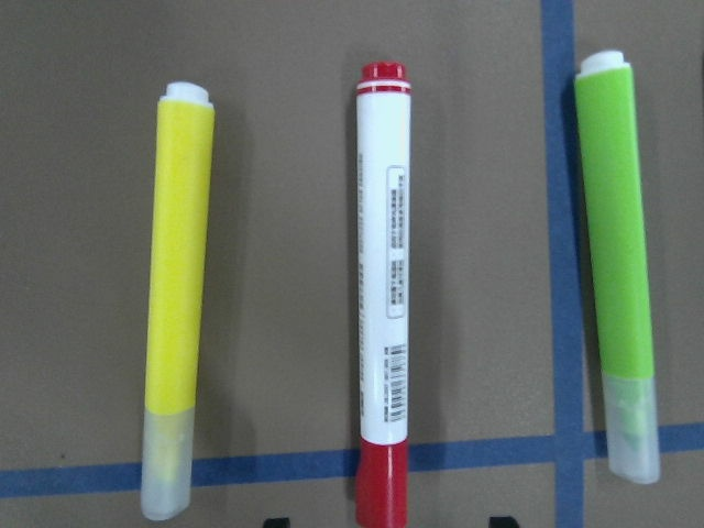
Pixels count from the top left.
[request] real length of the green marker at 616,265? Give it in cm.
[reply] 13.2 cm
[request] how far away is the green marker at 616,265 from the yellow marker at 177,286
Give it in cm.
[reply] 13.0 cm
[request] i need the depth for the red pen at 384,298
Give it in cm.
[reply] 14.9 cm
